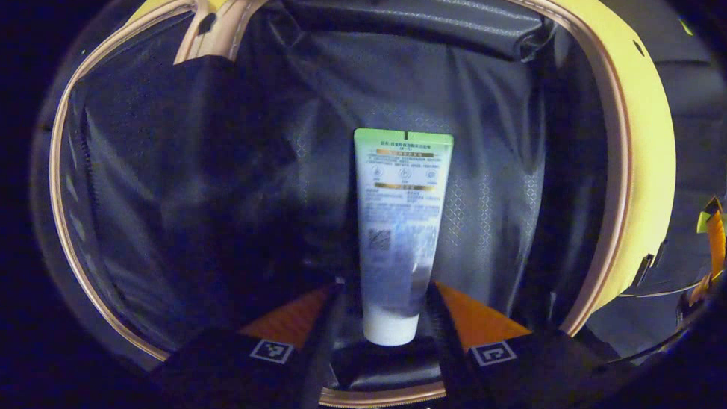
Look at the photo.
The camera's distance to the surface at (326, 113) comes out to 12.7 cm.
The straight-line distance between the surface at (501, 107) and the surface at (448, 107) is 4.2 cm.
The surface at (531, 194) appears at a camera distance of 14.0 cm.
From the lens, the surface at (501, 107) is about 12.9 cm away.
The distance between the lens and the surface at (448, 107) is 12.6 cm.
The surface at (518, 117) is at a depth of 13.1 cm.
